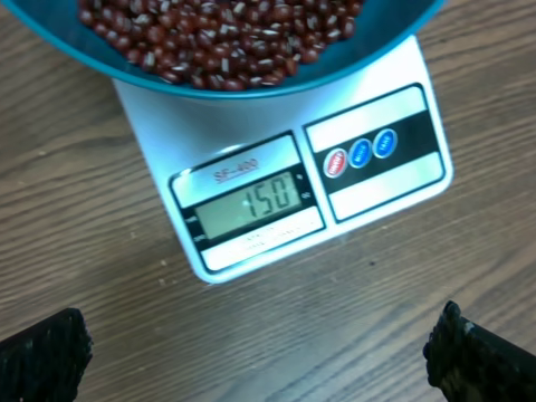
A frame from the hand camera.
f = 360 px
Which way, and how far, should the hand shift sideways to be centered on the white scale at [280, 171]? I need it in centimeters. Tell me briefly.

0.8 cm right to line up with the white scale.

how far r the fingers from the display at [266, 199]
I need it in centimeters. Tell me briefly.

I estimate 10.1 cm.

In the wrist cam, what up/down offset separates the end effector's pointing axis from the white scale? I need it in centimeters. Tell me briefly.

Move 0.3 cm up.

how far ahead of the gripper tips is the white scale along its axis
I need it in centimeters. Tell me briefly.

About 10.5 cm.

